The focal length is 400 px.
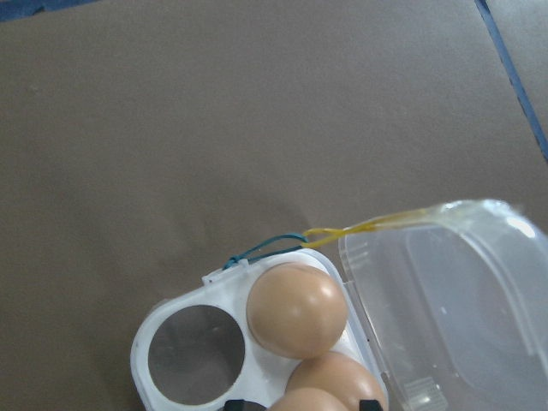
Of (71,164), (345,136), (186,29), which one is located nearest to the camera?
(71,164)

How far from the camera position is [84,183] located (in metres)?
0.190

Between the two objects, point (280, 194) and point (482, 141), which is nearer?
point (280, 194)

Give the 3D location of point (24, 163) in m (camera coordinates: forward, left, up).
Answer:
(0.183, 0.115, 0.020)

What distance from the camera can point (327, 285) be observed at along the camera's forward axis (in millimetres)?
169

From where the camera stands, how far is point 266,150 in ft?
0.729

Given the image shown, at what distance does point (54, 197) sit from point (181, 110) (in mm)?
75

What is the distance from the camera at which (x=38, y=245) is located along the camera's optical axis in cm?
18.0

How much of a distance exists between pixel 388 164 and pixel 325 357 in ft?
0.415

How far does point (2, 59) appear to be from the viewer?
0.185 meters

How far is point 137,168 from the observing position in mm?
198

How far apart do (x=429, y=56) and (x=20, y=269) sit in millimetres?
269

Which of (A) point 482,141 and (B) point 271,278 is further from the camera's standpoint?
(A) point 482,141

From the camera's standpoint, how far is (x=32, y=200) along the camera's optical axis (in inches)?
7.16

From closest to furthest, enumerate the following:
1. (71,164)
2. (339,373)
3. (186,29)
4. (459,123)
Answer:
(339,373), (71,164), (186,29), (459,123)

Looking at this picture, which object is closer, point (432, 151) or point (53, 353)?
point (53, 353)

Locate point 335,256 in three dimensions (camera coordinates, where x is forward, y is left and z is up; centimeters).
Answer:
(22.5, -3.4, -2.7)

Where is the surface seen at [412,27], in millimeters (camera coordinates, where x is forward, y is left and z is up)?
(267, -93, 121)

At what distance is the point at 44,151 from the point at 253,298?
0.119 metres

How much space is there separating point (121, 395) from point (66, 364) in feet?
0.093

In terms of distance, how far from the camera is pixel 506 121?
28.5 cm

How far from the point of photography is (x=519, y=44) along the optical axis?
0.984 feet

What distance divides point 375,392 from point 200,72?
17.9cm
